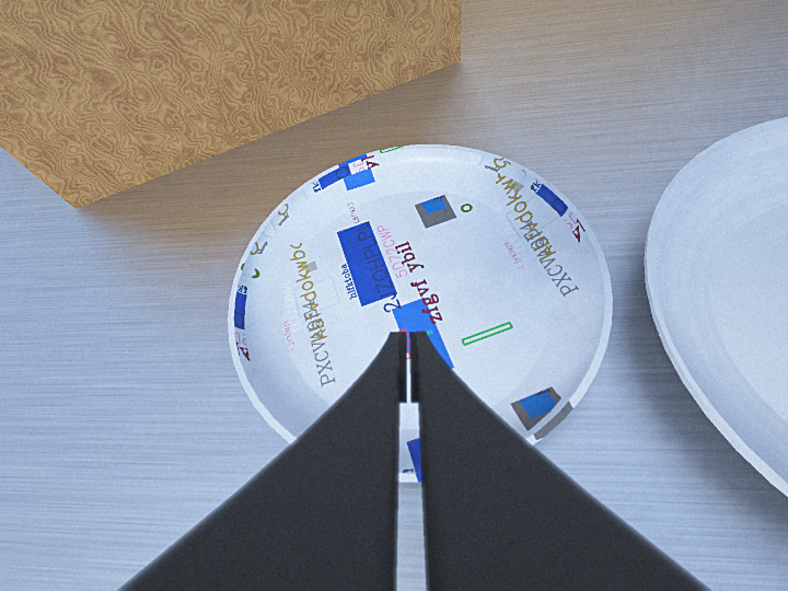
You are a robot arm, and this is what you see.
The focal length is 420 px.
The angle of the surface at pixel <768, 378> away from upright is 90°.
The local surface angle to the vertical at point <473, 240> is 90°.
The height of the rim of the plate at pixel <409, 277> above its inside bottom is 1.7cm.
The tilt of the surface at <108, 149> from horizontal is 90°.
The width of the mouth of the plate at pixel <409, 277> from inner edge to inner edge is 19.5cm.
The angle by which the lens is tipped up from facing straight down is 30°.
